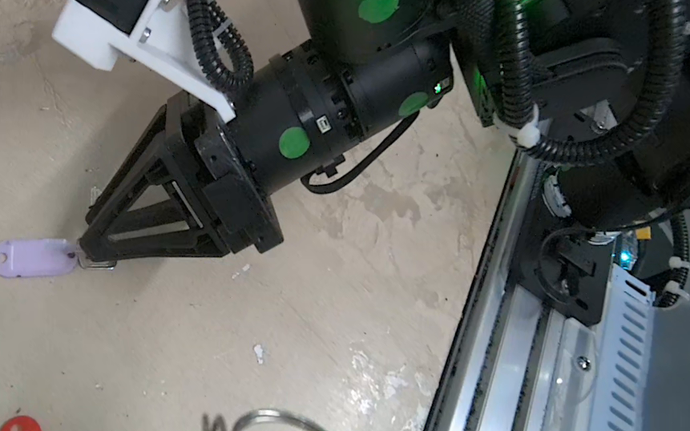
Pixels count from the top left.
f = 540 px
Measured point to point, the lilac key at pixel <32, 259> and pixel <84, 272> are 0.031 metres apart.
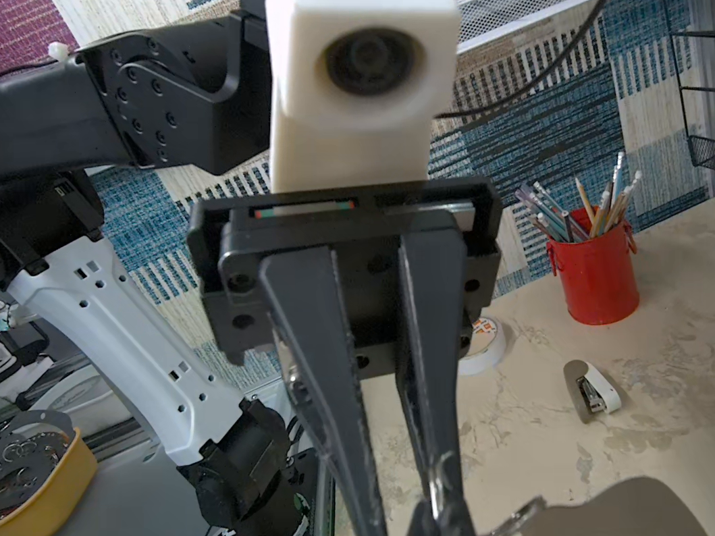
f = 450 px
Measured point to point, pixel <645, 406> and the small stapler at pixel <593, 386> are 0.052 metres apart.
